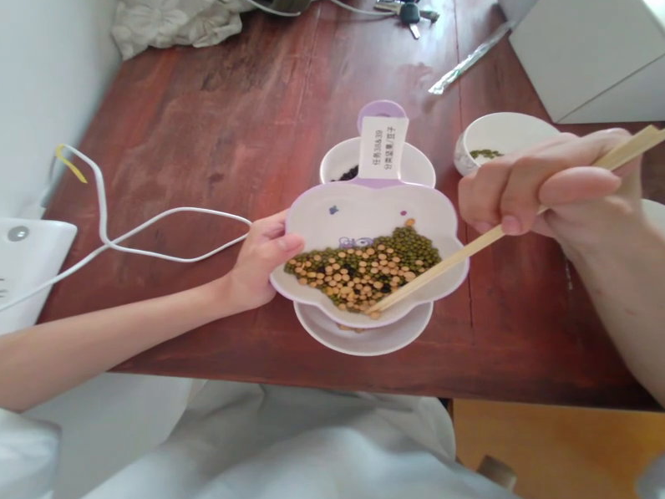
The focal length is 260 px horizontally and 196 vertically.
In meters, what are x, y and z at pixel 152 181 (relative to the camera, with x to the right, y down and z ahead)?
(-0.211, -0.104, 0.288)

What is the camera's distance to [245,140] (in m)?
0.31

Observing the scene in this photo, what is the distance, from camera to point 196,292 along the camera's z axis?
0.22 metres

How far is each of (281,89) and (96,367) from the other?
45.4cm

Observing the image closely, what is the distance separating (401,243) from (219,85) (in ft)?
1.21

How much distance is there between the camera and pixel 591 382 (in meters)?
0.31

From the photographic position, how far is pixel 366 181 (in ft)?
0.56

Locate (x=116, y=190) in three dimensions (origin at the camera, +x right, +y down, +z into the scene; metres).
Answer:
(-0.250, -0.090, 0.284)

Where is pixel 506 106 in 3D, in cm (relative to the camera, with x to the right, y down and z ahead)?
(25.1, -27.3, 36.4)

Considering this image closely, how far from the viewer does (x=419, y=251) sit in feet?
0.75

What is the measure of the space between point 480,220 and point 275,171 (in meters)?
0.24

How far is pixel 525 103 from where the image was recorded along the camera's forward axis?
36.7 cm

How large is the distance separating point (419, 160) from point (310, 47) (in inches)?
12.21

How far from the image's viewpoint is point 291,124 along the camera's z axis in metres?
0.32

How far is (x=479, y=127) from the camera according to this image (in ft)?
0.92

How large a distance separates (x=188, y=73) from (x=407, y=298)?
0.46 meters

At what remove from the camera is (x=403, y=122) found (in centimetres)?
15.9

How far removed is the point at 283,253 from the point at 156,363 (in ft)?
0.73
